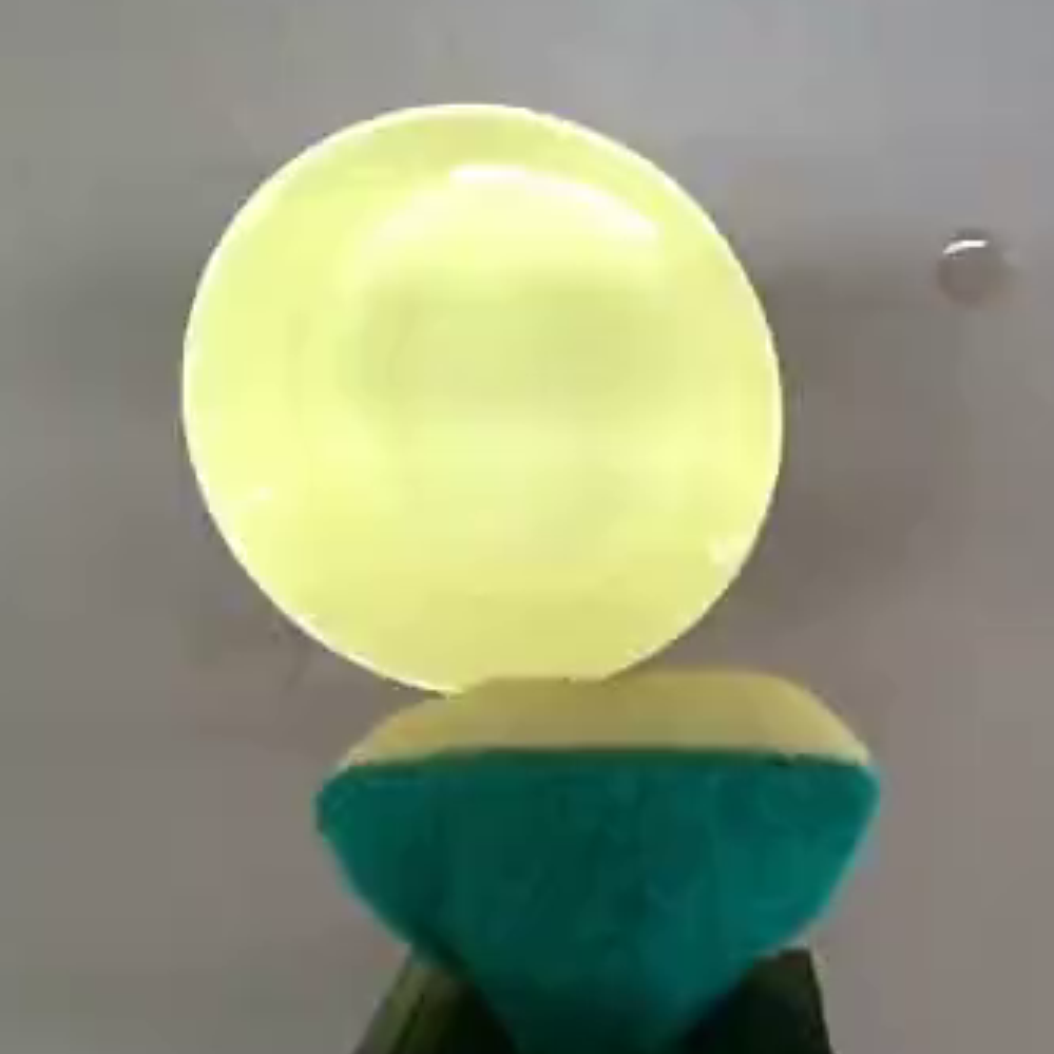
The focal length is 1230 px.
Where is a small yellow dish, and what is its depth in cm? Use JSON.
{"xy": [482, 390], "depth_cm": 28.0}
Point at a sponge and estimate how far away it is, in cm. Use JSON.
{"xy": [590, 903], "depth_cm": 12.6}
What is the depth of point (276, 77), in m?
0.27
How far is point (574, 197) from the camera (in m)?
0.26
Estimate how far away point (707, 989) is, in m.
0.13
